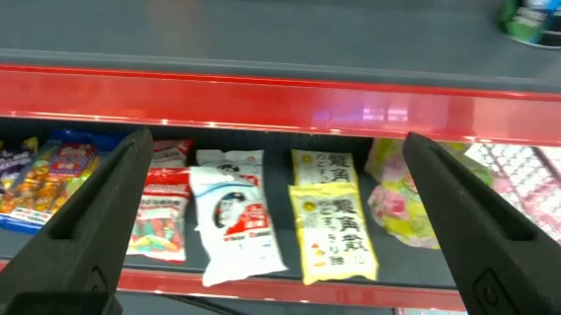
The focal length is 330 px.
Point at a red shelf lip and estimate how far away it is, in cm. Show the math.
Position in the image: (141, 97)
Edges: (255, 129), (258, 78)
Span in the image = sqrt((258 - 255)**2 + (129 - 78)**2) = 51 px
Actual span ~ 3.8 cm
Depth = focal length * actual span / span in the image = 330 * 3.8 / 51 = 24.6 cm
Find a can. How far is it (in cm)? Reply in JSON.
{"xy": [536, 11], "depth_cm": 26.6}
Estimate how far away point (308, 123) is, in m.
0.245
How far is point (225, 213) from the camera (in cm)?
56.5
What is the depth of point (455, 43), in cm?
27.4
